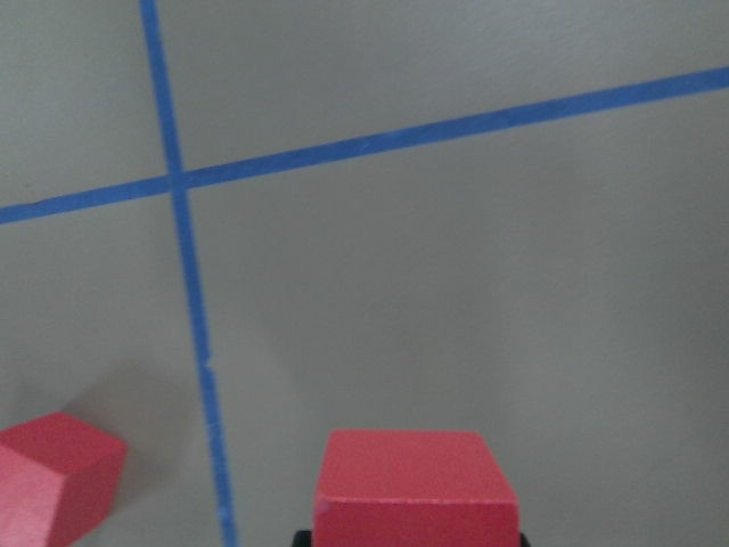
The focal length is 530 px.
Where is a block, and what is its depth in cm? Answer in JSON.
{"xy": [393, 489], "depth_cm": 12.6}
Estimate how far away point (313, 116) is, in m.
0.272
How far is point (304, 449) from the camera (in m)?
0.277
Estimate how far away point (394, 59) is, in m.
0.265
